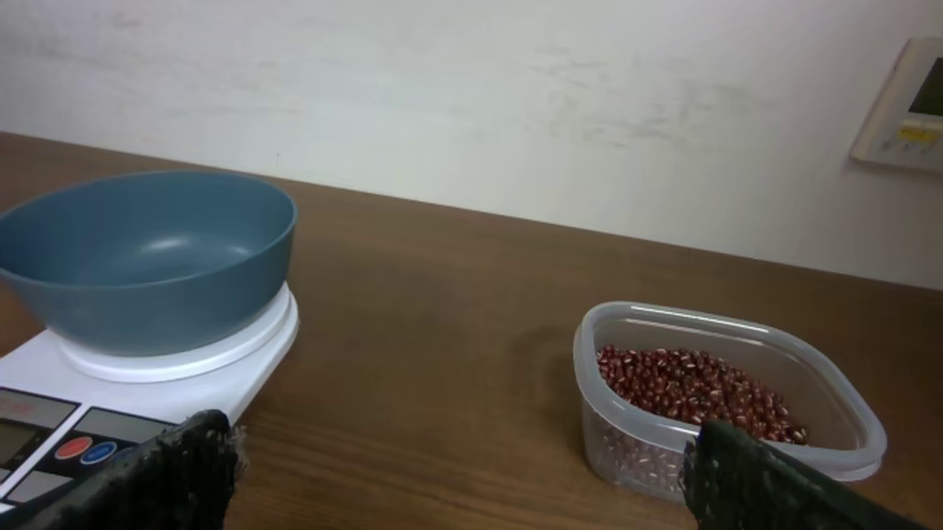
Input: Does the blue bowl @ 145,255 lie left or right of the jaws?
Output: left
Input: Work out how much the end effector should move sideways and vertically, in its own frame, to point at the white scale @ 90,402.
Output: 21.8 cm to the left; 11.4 cm down
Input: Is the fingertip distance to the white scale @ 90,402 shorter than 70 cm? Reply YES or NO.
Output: YES
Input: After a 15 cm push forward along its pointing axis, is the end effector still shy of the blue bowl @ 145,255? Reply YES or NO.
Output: YES
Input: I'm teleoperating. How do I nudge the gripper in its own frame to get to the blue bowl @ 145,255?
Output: 25.0 cm to the left; 7.4 cm down; 26.2 cm forward
